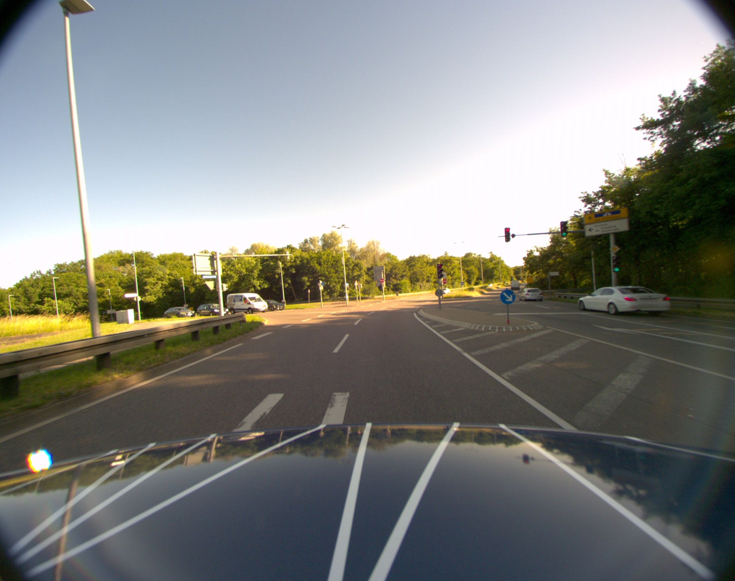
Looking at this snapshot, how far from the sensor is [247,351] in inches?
306

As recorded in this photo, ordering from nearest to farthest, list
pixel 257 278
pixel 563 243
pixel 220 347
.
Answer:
pixel 220 347 → pixel 563 243 → pixel 257 278

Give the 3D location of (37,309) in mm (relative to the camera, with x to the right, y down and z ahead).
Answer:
(-96329, 5591, 76192)

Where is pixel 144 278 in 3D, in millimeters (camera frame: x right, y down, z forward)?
(-60215, -3172, 70190)

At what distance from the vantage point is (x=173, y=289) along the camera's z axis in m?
68.2

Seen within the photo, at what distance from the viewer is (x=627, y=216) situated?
56.9 ft

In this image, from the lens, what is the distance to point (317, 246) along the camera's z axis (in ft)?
241

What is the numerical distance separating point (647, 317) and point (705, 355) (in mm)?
8909

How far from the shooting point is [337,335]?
10.3 metres

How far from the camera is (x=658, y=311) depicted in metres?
10.6

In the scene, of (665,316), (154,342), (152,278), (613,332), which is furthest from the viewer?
(152,278)

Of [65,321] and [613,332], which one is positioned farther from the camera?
[65,321]

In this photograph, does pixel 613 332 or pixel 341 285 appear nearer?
pixel 613 332

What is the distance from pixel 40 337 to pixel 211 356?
45.3 ft

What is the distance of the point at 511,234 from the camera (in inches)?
793

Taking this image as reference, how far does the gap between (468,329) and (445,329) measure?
107 centimetres

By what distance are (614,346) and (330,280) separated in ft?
169

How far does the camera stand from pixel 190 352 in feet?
22.6

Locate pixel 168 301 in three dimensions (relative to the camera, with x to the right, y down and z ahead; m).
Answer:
(-48.11, 2.57, 62.79)

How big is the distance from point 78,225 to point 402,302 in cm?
3288

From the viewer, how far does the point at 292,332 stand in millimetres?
11120

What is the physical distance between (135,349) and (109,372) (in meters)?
0.65

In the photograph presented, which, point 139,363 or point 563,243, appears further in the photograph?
point 563,243
